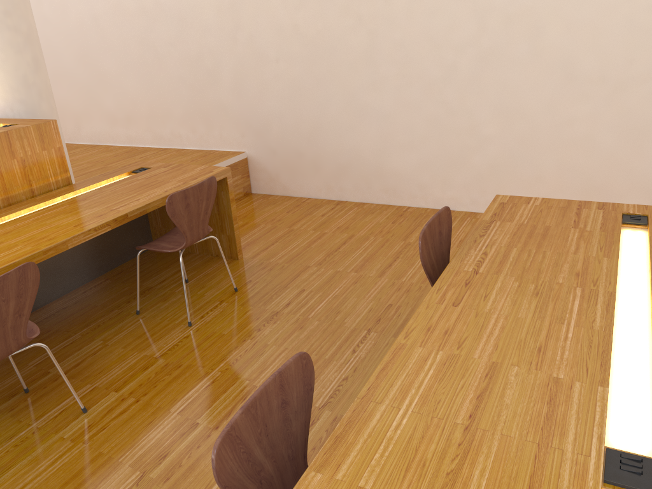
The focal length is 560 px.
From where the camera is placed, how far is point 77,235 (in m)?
2.52

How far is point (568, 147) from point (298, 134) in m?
2.04

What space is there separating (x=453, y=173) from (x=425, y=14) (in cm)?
111

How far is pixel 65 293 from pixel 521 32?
324 cm

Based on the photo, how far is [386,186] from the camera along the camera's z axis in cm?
442

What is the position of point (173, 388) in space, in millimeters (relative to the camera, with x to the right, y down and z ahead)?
(-653, 615, 2417)

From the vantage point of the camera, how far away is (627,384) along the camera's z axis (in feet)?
4.33

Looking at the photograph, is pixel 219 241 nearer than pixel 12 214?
No

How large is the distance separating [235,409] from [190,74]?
3.46 m

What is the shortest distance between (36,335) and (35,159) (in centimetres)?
141

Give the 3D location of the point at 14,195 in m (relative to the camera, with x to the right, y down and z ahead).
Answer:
(-1.69, -0.26, 3.06)

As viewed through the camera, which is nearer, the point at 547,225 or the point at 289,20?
the point at 547,225

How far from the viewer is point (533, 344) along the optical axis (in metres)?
1.46

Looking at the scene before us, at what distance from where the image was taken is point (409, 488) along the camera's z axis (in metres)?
1.06

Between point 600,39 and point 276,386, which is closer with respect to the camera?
point 276,386

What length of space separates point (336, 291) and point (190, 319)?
2.62 ft

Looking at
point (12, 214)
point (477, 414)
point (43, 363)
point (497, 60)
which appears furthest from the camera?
point (497, 60)

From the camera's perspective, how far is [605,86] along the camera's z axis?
3485 millimetres

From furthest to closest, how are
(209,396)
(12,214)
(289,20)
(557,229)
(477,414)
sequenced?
1. (289,20)
2. (12,214)
3. (209,396)
4. (557,229)
5. (477,414)

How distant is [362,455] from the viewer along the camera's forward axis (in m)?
1.14

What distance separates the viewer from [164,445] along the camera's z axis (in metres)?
2.09

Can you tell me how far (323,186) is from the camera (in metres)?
4.68

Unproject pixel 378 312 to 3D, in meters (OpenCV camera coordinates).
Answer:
(0.27, 0.35, 2.89)
